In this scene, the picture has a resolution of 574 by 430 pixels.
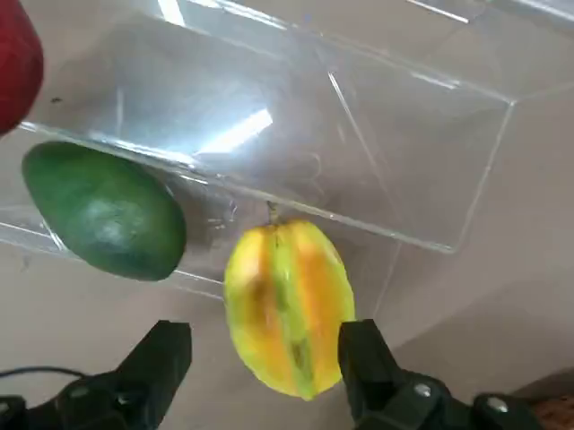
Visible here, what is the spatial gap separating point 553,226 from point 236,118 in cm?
26.0

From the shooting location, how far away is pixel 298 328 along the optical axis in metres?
0.17

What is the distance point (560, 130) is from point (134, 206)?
302mm

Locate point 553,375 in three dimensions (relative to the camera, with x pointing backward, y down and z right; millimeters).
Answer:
(-297, 136, 227)

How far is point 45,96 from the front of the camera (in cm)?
23.3

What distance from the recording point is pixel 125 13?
0.23m

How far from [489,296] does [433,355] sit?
66 millimetres

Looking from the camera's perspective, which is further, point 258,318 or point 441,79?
point 441,79

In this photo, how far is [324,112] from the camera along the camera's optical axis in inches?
9.69

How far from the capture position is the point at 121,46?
230 mm

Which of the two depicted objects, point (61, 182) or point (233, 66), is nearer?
point (61, 182)

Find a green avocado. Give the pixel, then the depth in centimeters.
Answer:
(107, 210), 16.5 centimeters

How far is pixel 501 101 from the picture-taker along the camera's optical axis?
25.3 cm

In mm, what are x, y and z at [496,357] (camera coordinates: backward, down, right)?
(-290, 118, 174)

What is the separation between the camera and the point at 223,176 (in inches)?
9.81

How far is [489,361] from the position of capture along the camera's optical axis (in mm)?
290

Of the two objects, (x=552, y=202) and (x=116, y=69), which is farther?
(x=552, y=202)

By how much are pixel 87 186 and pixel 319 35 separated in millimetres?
177
